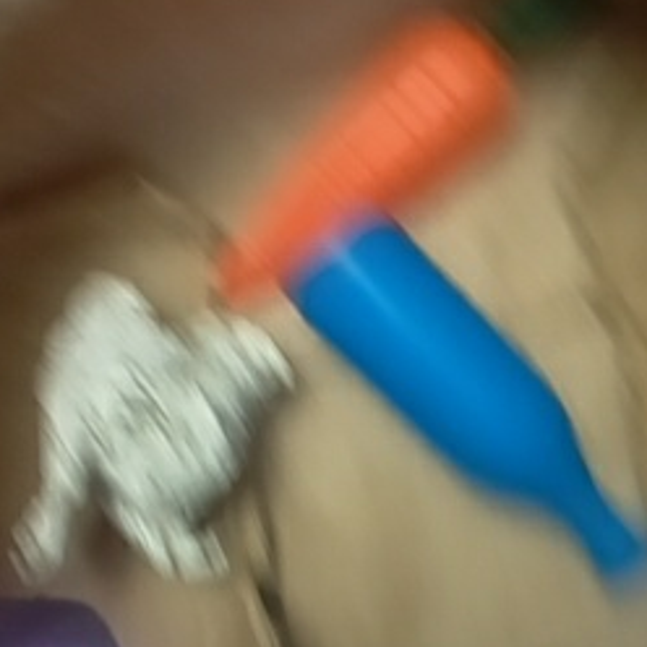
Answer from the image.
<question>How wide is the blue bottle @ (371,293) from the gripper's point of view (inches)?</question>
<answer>It measures about 1.2 in.</answer>
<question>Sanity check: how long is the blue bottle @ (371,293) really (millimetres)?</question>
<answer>119 mm end to end.</answer>
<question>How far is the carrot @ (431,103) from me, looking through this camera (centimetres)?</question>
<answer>Somewhere near 22.2 cm.</answer>
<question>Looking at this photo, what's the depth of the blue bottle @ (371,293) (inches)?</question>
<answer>Approximately 8.2 in.</answer>
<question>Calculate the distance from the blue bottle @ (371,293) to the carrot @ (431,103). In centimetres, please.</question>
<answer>Looks like 5.4 cm.</answer>
